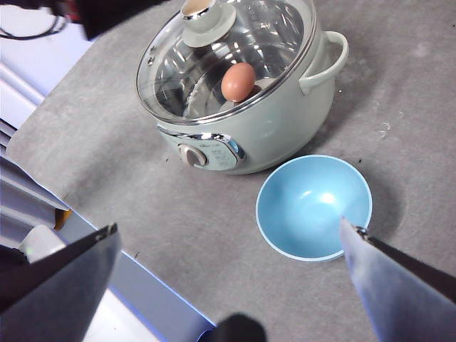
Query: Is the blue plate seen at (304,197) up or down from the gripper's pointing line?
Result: down
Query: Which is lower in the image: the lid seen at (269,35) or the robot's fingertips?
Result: the robot's fingertips
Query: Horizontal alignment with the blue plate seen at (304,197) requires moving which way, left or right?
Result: right
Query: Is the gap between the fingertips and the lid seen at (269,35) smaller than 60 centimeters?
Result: yes
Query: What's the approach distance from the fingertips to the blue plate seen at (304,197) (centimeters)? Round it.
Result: 23 centimeters
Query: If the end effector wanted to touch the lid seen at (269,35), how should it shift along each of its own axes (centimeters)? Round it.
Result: 5 centimeters right, 8 centimeters up and 36 centimeters forward
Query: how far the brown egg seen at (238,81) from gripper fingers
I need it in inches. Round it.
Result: 13 inches
